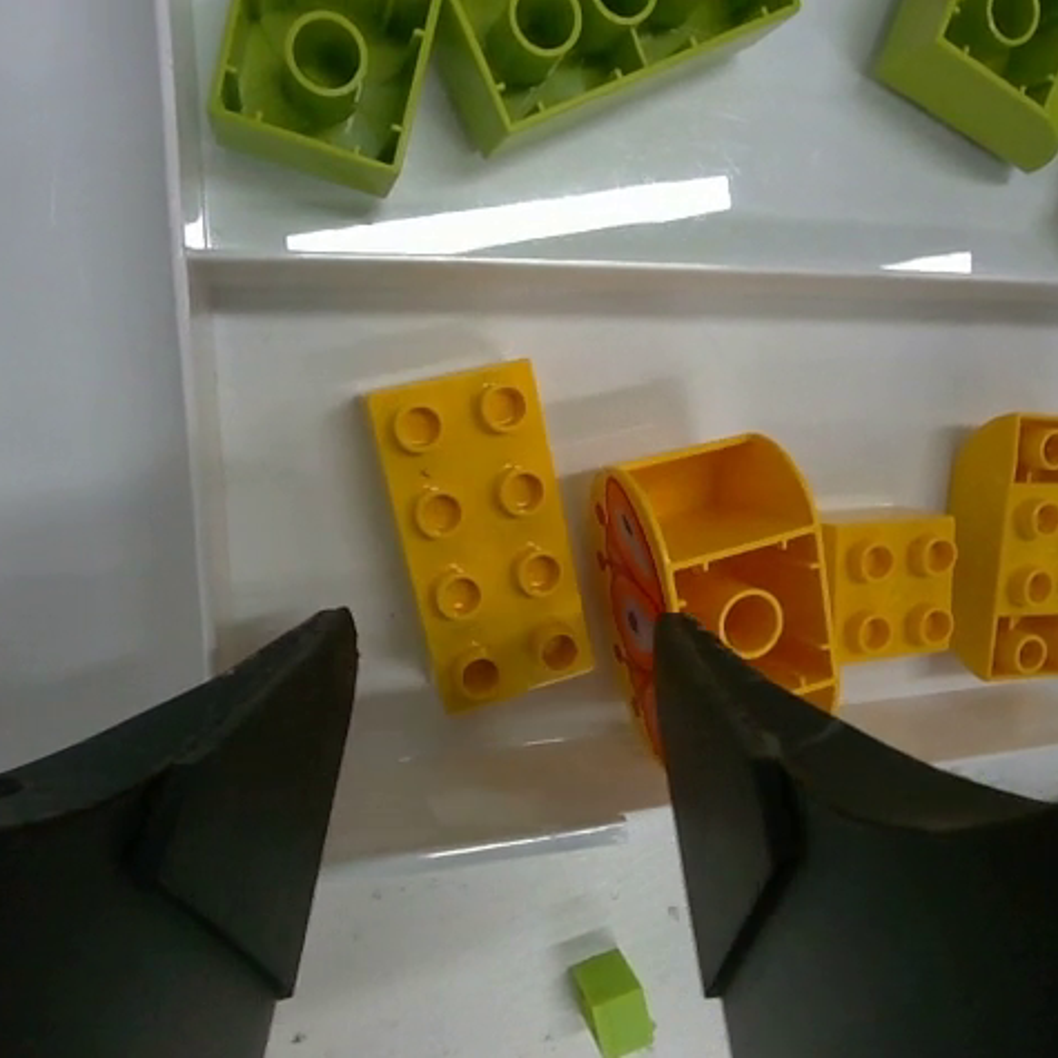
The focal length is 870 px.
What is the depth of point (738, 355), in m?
0.195
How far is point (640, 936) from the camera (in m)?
0.217
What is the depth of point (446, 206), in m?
0.171
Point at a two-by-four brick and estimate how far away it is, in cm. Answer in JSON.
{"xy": [479, 535], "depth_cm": 16.4}
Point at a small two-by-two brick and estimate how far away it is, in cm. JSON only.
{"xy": [887, 580], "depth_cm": 19.1}
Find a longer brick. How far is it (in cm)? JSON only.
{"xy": [1036, 546], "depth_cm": 20.2}
